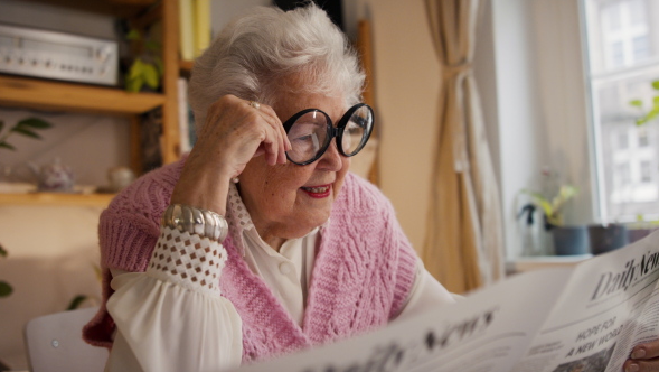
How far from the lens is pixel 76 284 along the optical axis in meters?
2.39

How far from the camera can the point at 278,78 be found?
101 cm

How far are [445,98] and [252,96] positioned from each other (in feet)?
5.81

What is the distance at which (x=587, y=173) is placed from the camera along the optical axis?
2.44m

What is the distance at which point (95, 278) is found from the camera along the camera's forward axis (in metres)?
2.45

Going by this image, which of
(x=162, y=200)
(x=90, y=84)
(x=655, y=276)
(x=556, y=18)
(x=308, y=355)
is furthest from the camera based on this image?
(x=556, y=18)

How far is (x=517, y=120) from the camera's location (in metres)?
2.59

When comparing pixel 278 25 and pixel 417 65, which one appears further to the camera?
pixel 417 65

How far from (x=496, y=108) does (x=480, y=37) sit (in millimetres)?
364

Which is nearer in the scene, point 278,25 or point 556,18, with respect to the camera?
point 278,25

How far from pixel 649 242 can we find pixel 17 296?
2353 millimetres

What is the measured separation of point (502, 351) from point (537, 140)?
2316 mm

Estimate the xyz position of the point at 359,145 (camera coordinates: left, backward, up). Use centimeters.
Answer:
(-6, -106, 8)

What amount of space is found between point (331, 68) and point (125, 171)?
4.96 feet

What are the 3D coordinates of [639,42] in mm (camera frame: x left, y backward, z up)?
(-1308, -2322, 607)

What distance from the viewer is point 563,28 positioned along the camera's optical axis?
2.53 m

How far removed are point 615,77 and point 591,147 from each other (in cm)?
31

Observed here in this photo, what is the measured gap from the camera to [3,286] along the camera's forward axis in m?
1.93

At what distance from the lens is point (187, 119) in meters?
2.42

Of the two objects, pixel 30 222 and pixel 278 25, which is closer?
pixel 278 25

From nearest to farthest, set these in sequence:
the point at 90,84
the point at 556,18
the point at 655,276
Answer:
the point at 655,276 < the point at 90,84 < the point at 556,18

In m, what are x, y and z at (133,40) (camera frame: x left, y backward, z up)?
(0.90, -2.53, 0.67)

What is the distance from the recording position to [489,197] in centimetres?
243
